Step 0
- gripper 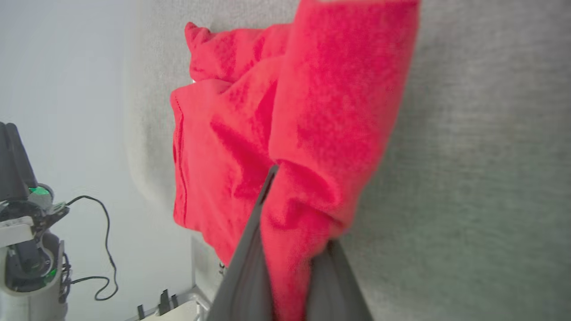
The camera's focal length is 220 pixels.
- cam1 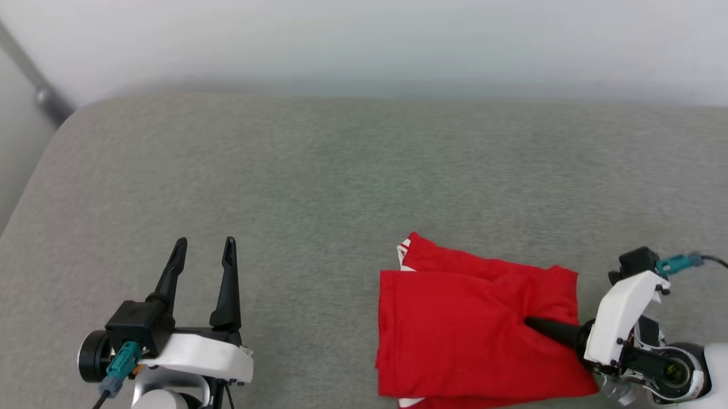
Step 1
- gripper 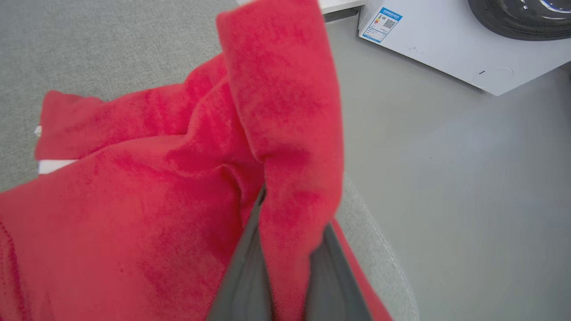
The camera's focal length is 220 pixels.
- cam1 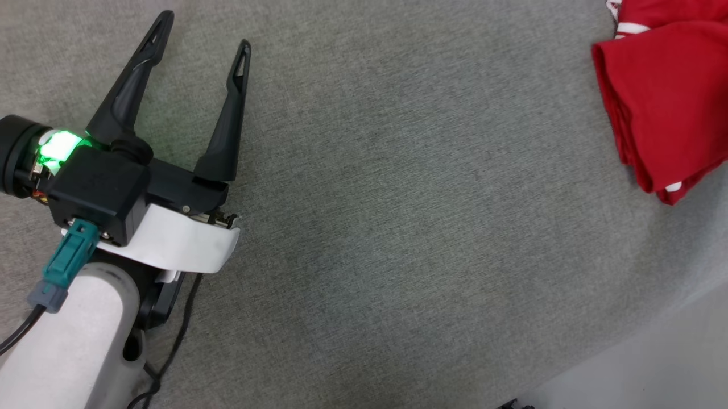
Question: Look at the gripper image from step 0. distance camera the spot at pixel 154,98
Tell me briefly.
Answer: Somewhere near 33.2 centimeters.

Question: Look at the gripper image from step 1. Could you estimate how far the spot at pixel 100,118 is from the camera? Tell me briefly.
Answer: The depth is 12.3 centimeters.

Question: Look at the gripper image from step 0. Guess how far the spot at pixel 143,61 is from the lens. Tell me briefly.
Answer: It's roughly 36.3 centimeters from the lens.

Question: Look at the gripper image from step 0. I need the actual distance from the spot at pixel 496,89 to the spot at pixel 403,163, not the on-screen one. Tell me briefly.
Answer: I get 4.4 centimeters.

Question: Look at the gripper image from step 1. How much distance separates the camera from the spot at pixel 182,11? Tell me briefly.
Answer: 20.2 centimeters from the camera.

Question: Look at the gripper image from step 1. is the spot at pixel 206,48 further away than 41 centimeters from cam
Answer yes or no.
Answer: no

